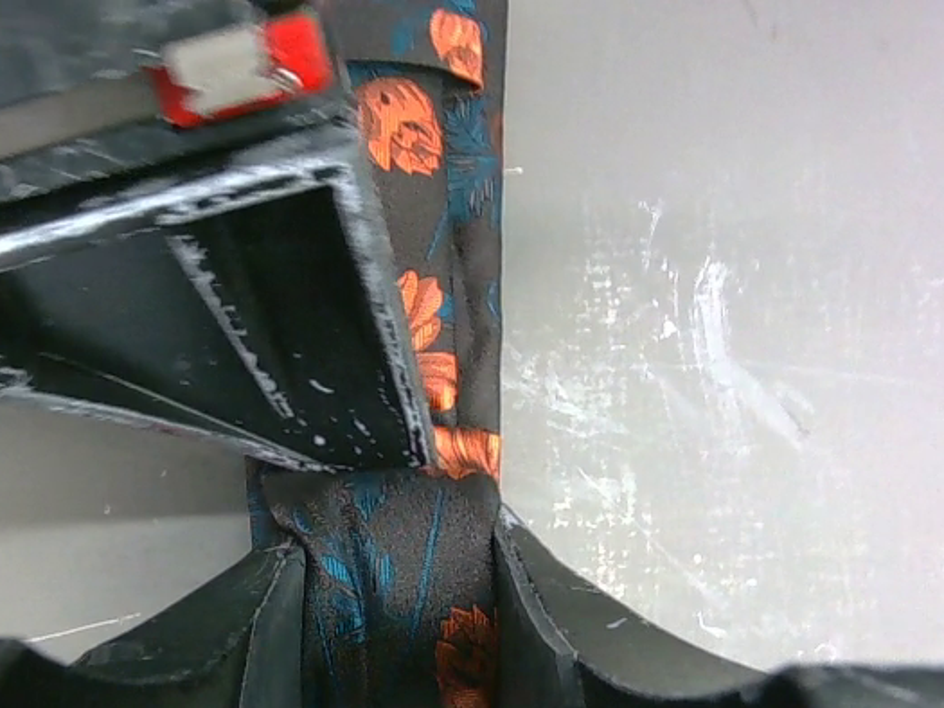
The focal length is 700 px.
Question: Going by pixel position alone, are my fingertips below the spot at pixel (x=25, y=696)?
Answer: no

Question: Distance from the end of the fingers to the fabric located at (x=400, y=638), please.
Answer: 0.031 metres

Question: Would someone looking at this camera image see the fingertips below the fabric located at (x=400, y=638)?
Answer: no

